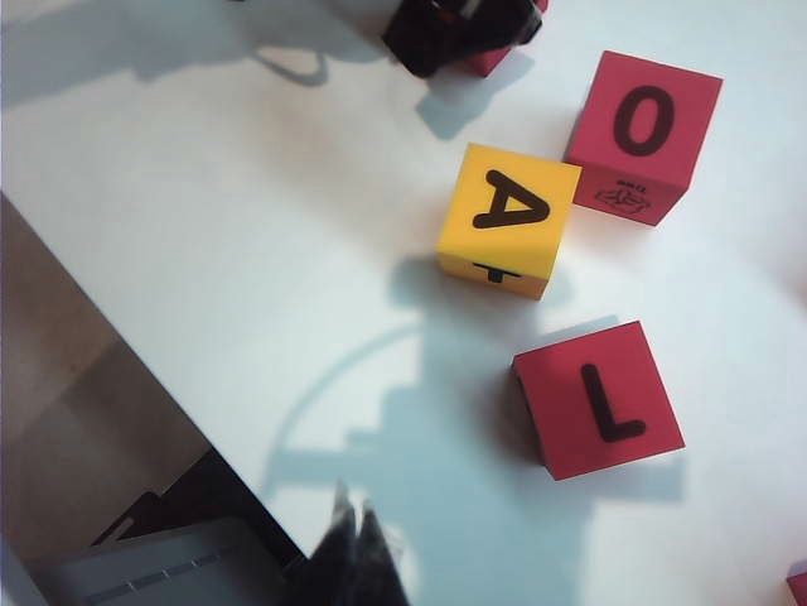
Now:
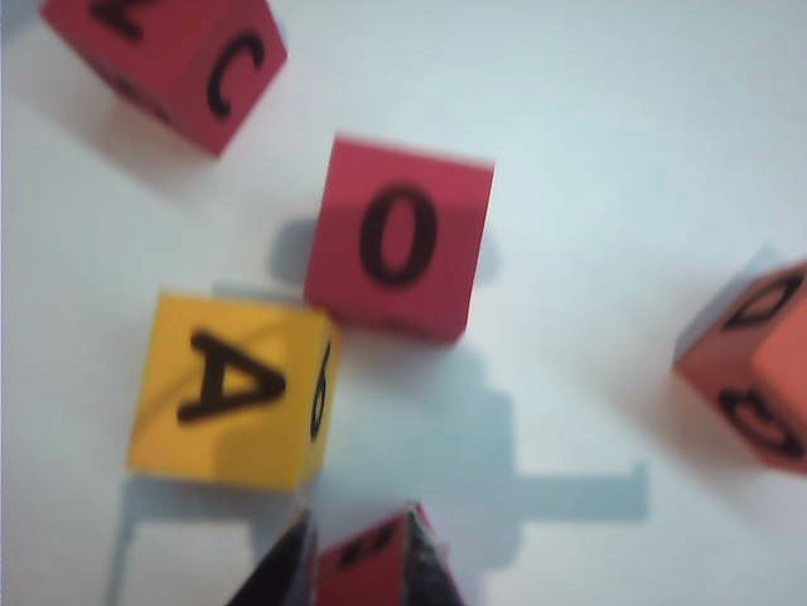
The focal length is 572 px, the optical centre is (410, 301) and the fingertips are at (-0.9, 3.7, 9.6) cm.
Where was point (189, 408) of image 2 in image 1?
[481, 216]
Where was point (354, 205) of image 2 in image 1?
[613, 97]
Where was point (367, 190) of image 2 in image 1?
[625, 87]
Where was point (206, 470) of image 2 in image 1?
[488, 257]
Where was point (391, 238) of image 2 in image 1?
[637, 122]
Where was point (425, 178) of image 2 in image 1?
[670, 83]
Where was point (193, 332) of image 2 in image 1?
[488, 172]
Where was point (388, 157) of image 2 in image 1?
[644, 66]
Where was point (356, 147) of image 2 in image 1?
[620, 58]
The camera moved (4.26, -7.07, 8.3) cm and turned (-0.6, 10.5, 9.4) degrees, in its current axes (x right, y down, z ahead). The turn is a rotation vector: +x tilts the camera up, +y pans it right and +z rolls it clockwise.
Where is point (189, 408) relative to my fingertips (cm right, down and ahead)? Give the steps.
Match in image 1: (481, 216)
Lens distortion: small
With the camera's turn undone = (481, 216) rotated by (0.6, -10.5, -9.4) degrees = (361, 208)
Parallax in y = 208 - 408 = -200 px
Pixels from centre = 208 - 301 = -93 px
Depth = (focal length × move down - pixels from centre × move ahead) / parallax = (572 × (-7.07) - (-93) × 8.3) / (-200) = (-4044.04 - (-771.9)) / (-200) = -3272.14 / (-200) = 16.4 cm
Right of the camera = (x - centre x) × depth / focal length = (189 - 410) × 16.4 / 572 = -6.3 cm
Down from the camera = (y - centre y) × depth / focal length = (408 - 301) × 16.4 / 572 = 3.1 cm
Offset = (right, down, depth) - fingertips = (-6.3, 3.1, 16.4) - (-0.9, 3.7, 9.6) = (-5.4, -0.6, 6.8) cm
Would closing now pinch that exact spot? no
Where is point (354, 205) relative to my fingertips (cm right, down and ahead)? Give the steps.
Match in image 1: (613, 97)
Lens distortion: small
With the camera's turn undone = (613, 97) rotated by (0.6, -10.5, -9.4) degrees = (467, 78)
Parallax in y = 78 - 205 = -127 px
Pixels from centre = 78 - 301 = -223 px
Depth = (focal length × move down - pixels from centre × move ahead) / parallax = (572 × (-7.07) - (-223) × 8.3) / (-127) = (-4044.04 - (-1850.9)) / (-127) = -2193.14 / (-127) = 17.3 cm
Right of the camera = (x - centre x) × depth / focal length = (354 - 410) × 17.3 / 572 = -1.7 cm
Down from the camera = (y - centre y) × depth / focal length = (205 - 301) × 17.3 / 572 = -2.9 cm
Offset = (right, down, depth) - fingertips = (-1.7, -2.9, 17.3) - (-0.9, 3.7, 9.6) = (-0.8, -6.6, 7.7) cm
Would closing now pinch that exact spot? no
